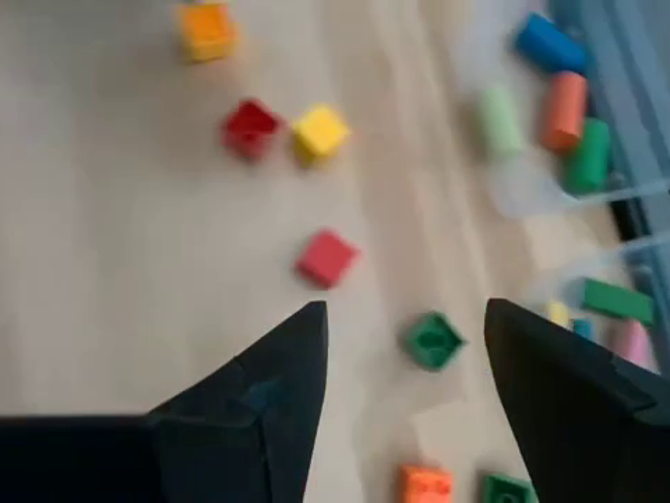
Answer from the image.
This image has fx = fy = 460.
**Question:** Approach-axis distance from fingertips to the yellow block located at (208, 27), please. Write numbers in words.
**Answer:** twenty-six centimetres

**Question:** From the fingertips, how far forward (along the gripper axis) is the pink block located at (633, 343)? Write numbers in words.
**Answer:** twenty-three centimetres

**Question:** In this wrist-cam shot, is the pink block located at (633, 343) right of the fingers? Return a boolean.
**Answer:** true

**Question:** How big is the sideways gap from the hand to the yellow block located at (208, 27), and which way? Write numbers in words.
**Answer:** twelve centimetres to the left

